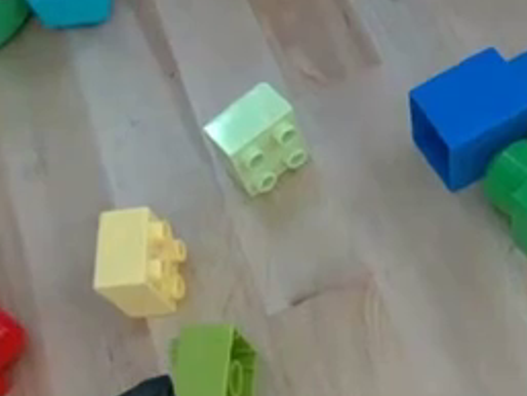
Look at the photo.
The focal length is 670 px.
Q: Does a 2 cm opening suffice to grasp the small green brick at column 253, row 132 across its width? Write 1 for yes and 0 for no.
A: 0
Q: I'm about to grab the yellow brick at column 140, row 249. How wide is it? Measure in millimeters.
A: 29 mm
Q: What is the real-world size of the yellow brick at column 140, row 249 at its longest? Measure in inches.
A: 1.7 in
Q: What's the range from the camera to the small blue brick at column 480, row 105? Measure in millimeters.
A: 248 mm
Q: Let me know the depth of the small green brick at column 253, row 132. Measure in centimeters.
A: 25.7 cm
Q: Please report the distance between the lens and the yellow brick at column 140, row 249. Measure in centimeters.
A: 24.5 cm
